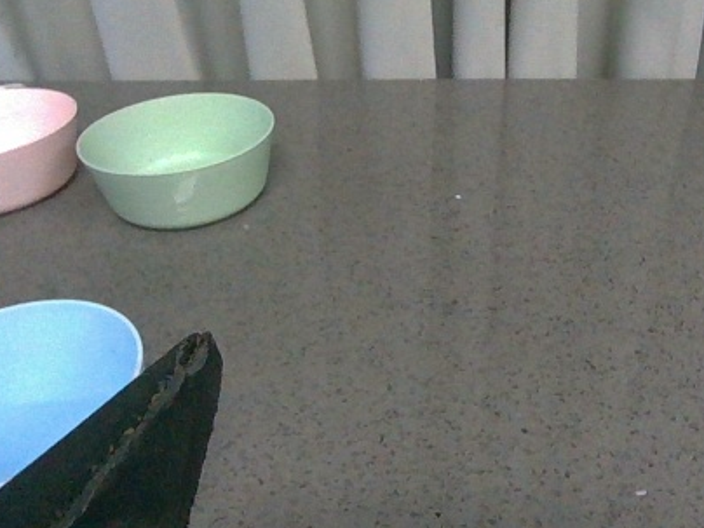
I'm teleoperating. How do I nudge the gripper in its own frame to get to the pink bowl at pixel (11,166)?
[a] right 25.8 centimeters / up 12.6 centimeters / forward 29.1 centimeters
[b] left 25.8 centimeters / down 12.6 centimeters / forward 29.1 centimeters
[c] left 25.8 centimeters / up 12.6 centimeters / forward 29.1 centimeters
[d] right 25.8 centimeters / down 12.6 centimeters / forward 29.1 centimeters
[b]
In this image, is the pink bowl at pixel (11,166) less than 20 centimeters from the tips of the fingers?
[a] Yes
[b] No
[b]
